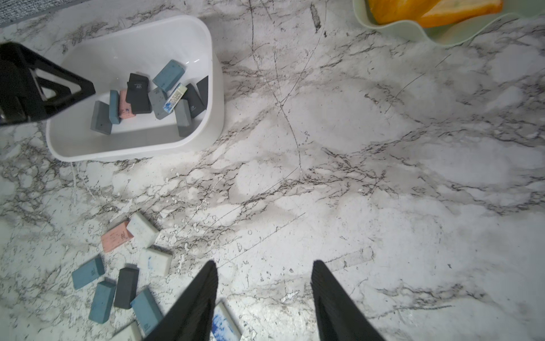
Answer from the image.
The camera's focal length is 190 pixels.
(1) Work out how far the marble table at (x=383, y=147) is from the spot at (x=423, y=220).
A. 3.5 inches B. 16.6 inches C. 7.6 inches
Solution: A.
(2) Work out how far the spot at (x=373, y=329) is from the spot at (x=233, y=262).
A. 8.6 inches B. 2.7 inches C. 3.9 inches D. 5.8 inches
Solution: A.
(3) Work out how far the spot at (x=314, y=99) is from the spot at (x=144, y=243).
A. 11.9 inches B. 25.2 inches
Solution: A.
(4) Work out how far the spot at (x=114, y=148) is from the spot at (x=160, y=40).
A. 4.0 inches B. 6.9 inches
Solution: B.
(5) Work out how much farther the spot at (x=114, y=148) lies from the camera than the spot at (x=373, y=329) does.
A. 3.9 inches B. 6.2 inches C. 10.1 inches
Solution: C.
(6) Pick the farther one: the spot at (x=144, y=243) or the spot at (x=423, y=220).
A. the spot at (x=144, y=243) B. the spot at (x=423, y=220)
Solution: A.
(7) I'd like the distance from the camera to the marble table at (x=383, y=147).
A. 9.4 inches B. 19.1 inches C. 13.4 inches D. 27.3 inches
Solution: A.
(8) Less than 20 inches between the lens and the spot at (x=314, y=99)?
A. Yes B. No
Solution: A.
